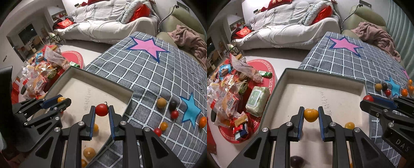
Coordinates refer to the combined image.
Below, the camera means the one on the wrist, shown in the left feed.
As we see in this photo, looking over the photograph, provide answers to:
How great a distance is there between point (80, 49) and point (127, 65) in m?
1.549

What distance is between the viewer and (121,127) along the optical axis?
71mm

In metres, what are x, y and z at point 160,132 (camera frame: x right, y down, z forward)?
(0.125, 0.093, 0.115)

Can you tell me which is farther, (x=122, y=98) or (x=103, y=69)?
(x=103, y=69)

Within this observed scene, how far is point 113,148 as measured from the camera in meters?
0.135

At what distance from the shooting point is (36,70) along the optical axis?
465 mm

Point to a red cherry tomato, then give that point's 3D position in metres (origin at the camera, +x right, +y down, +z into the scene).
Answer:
(102, 109), at (0.001, 0.031, 0.110)

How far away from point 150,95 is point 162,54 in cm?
23.0

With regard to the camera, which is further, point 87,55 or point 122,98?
point 87,55

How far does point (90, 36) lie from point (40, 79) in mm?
1103

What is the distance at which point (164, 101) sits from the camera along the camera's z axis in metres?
0.143

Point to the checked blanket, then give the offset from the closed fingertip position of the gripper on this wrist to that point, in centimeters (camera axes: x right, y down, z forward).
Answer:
(148, 77), offset (14.2, -6.9, 8.0)

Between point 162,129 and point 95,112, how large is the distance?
0.158 m

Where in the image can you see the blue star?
(190,109)

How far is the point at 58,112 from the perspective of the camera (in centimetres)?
11.5

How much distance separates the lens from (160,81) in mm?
193

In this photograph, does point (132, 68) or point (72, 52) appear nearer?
point (132, 68)

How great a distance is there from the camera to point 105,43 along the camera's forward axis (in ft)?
4.229

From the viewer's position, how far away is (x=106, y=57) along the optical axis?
284 millimetres

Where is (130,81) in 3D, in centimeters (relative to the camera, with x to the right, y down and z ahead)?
(7.8, -1.8, 20.9)
